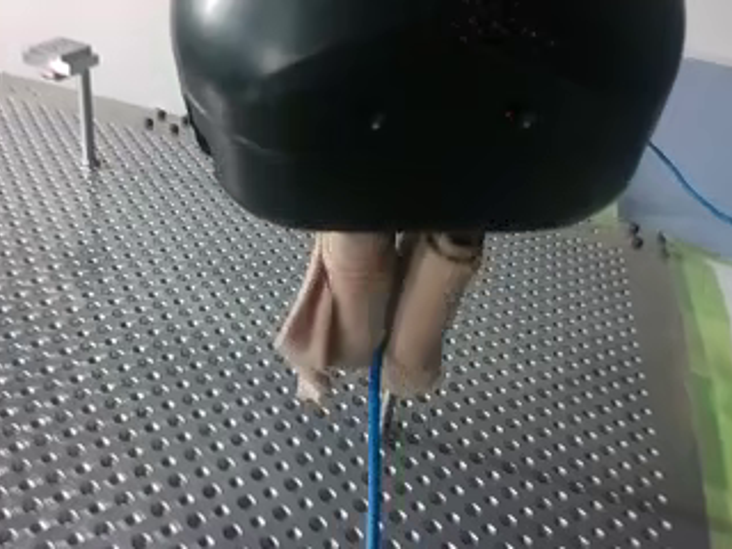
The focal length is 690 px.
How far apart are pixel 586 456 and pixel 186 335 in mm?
277

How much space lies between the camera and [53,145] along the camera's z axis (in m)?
0.686

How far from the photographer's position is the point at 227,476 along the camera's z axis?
1.252 ft

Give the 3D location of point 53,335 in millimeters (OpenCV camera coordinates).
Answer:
(-207, 40, 456)

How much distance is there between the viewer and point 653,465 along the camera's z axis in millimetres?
444

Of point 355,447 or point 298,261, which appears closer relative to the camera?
point 355,447

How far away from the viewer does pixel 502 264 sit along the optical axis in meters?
0.632

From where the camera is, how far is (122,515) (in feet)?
1.152

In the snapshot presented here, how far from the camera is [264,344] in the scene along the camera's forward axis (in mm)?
483

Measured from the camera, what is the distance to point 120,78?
1.275m

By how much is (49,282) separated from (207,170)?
0.763 feet

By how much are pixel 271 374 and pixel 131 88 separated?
38.79 inches

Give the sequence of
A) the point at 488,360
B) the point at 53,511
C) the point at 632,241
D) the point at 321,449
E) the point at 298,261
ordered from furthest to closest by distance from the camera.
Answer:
1. the point at 632,241
2. the point at 298,261
3. the point at 488,360
4. the point at 321,449
5. the point at 53,511

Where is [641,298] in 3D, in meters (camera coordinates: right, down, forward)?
(0.242, 0.021, 0.619)

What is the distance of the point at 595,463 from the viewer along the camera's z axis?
0.438 metres

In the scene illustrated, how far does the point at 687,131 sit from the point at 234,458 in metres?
0.803

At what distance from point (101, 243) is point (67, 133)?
220mm

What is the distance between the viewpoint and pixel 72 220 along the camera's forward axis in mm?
576

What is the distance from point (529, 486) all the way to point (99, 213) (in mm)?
412

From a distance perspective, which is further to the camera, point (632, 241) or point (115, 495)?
point (632, 241)

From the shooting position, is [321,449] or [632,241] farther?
[632,241]

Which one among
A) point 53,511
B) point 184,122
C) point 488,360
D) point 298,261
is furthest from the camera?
point 184,122

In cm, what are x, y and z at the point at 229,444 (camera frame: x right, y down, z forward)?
(-8.0, 10.0, 40.2)
